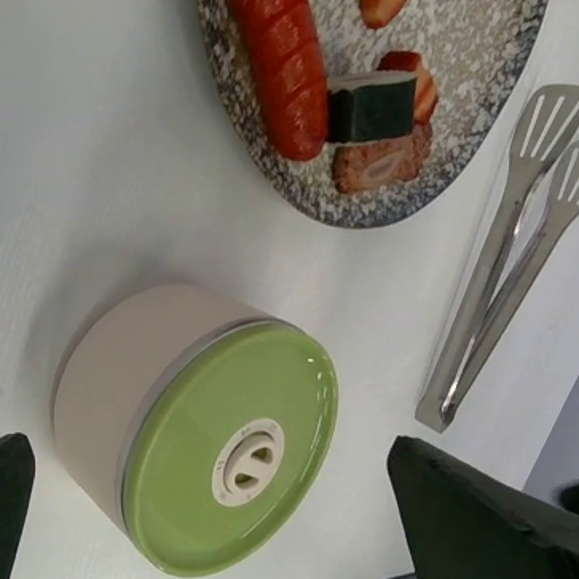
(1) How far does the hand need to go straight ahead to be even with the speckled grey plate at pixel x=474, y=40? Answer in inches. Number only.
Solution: 11.7
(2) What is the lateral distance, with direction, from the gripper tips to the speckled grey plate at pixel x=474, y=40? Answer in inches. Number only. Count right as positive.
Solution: 5.8
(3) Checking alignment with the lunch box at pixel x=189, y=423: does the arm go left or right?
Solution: left
